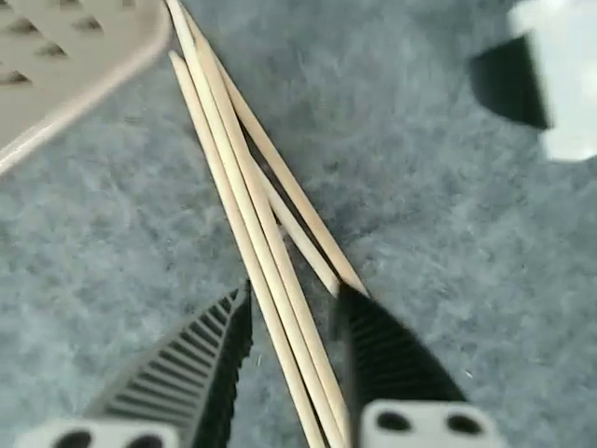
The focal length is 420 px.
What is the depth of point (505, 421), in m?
0.164
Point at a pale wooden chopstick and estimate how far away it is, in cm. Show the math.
Position in the image: (315, 369)
Edge pixels: (246, 226), (272, 216)
Size in the image = sqrt((272 - 246)^2 + (226 - 216)^2) = 28 px
Physical size: about 1.1 cm
Distance = focal length * physical size / size in the image = 420 * 1.1 / 28 = 16.5 cm
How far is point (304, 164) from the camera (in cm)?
17.7
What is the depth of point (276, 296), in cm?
16.6
